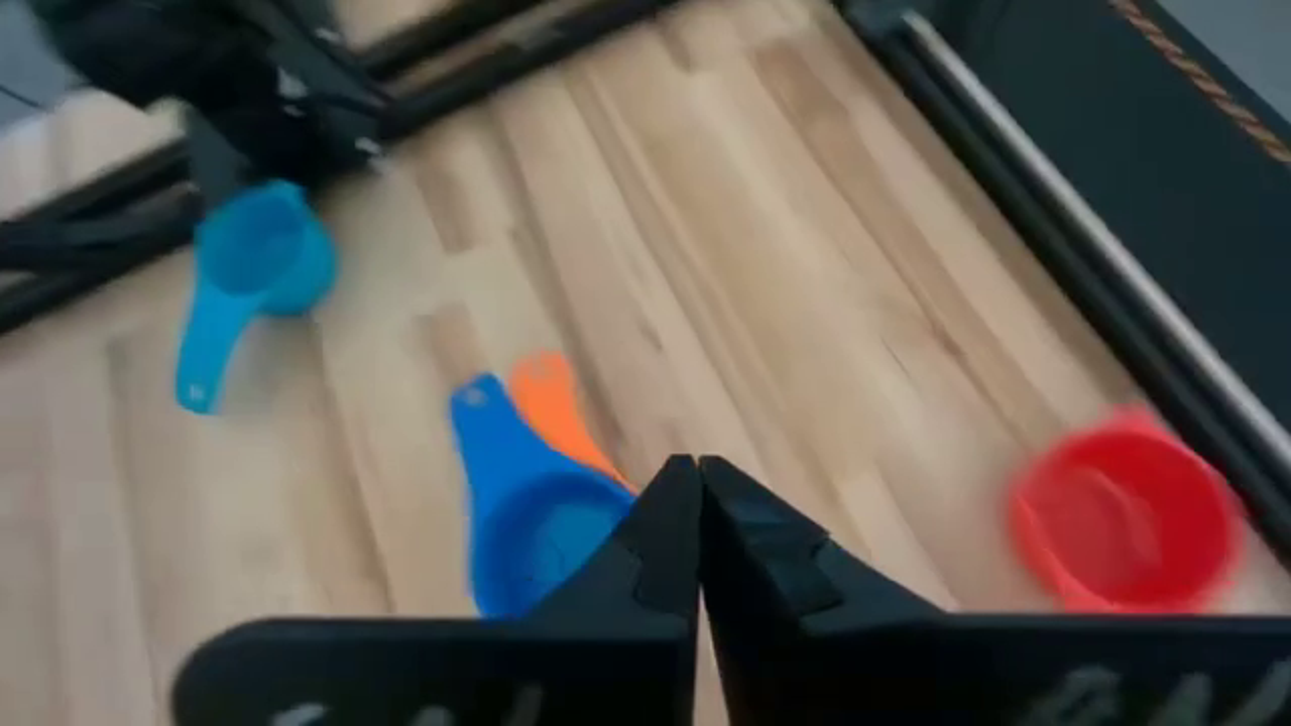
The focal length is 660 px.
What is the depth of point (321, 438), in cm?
37.9
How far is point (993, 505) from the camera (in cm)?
31.5
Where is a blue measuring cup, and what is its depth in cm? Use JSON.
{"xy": [267, 251], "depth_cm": 40.6}
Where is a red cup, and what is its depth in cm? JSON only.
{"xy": [1122, 505], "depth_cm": 29.8}
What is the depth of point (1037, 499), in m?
0.298
